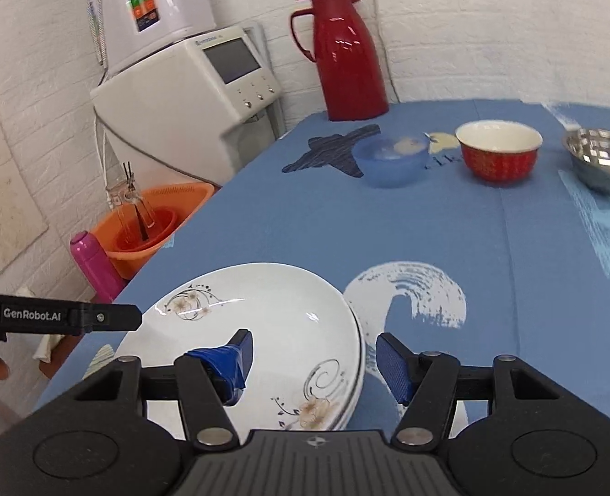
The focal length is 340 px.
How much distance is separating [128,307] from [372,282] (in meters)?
0.196

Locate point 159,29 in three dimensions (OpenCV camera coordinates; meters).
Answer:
(-0.325, -0.481, 0.593)

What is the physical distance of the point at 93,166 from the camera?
0.874m

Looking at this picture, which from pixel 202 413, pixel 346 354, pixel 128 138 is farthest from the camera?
pixel 128 138

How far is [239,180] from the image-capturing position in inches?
22.40

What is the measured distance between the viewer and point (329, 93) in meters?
0.685

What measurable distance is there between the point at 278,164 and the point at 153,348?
404mm

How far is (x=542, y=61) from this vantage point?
1.735 ft

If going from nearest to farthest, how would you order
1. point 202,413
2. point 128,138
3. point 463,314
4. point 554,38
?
1. point 202,413
2. point 463,314
3. point 554,38
4. point 128,138

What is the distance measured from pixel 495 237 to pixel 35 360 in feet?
3.068

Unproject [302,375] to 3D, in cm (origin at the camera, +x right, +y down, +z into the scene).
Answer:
(-0.2, 8.1, 20.9)

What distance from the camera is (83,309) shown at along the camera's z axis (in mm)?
171

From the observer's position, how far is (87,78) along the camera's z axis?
795 millimetres

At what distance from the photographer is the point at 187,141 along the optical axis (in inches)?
29.06

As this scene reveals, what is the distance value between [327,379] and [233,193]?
39.0cm

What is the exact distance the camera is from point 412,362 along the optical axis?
0.318 feet

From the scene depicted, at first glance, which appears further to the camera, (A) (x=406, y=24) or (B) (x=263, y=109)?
(B) (x=263, y=109)

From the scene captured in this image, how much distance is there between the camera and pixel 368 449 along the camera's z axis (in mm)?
53

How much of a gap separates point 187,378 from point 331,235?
292 mm

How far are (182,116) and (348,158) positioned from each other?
418 mm

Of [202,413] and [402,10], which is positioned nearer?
[202,413]

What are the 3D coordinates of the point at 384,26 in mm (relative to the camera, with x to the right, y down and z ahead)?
(173, -499, 636)

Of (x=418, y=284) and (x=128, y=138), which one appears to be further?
(x=128, y=138)
